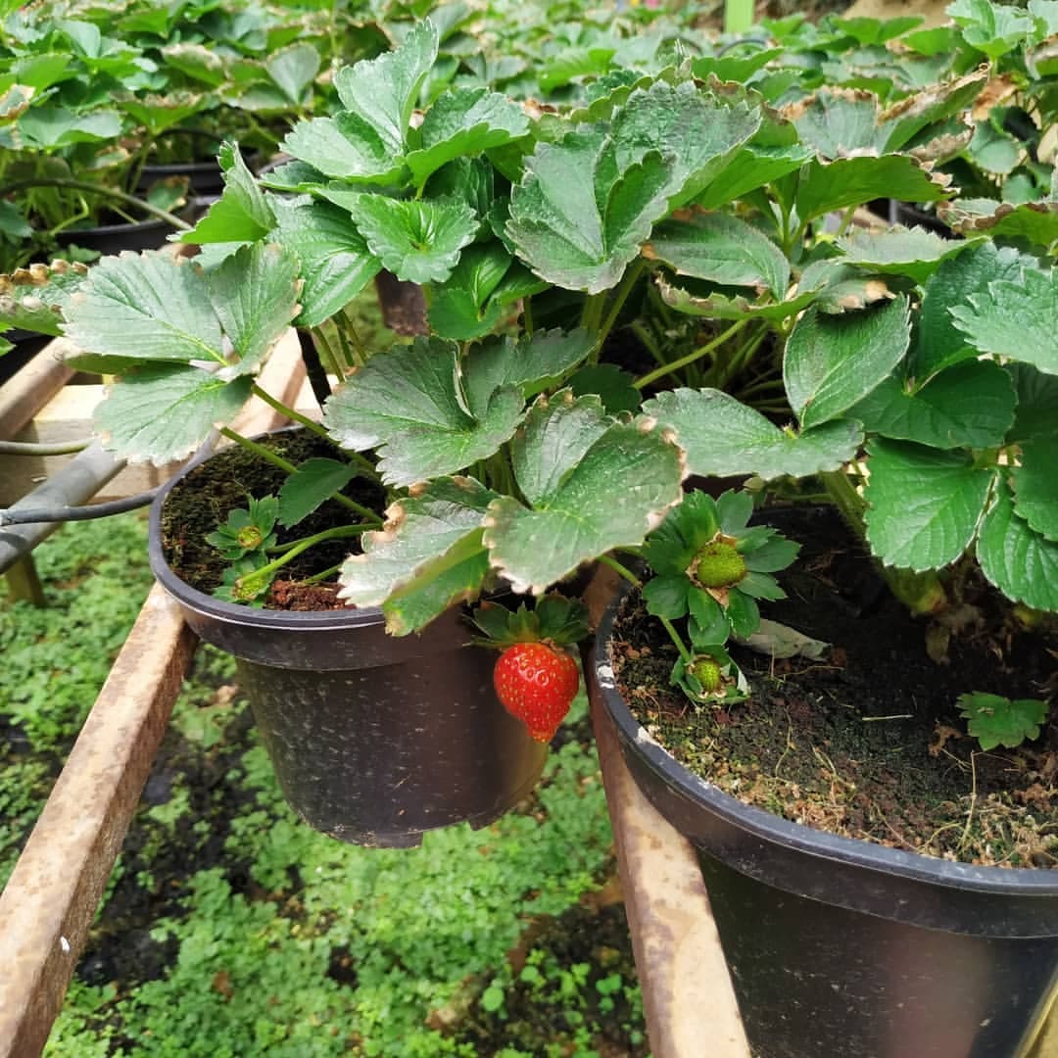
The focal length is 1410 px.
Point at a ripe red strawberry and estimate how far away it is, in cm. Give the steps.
Pixel: (537, 686)
Edge pixels: (519, 644), (553, 737)
Apparent size = √((553 − 519)² + (737 − 644)²) = 99 px
Real size ≈ 4.3 cm
Depth = focal length × real size / apparent size = 1410 × 4.3 / 99 = 61.2 cm
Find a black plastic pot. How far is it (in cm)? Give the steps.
Pixel: (368, 714)
Edge pixels: (153, 568), (514, 803)
Apparent size = √((514 − 153)² + (803 − 568)²) = 431 px
Real size ≈ 21.1 cm
Depth = focal length × real size / apparent size = 1410 × 21.1 / 431 = 69.0 cm
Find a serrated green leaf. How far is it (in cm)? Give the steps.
Pixel: (747, 437)
Edge pixels: (644, 409), (848, 458)
Apparent size = √((848 − 644)² + (458 − 409)²) = 210 px
Real size ≈ 7.9 cm
Depth = focal length × real size / apparent size = 1410 × 7.9 / 210 = 53.0 cm
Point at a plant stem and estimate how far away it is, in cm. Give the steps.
Pixel: (292, 468)
Edge pixels: (220, 428), (381, 521)
Apparent size = √((381 − 220)² + (521 − 428)²) = 186 px
Real size ≈ 8.8 cm
Depth = focal length × real size / apparent size = 1410 × 8.8 / 186 = 66.7 cm
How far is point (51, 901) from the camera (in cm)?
55.6
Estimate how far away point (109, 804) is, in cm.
60.1
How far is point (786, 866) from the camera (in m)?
0.538
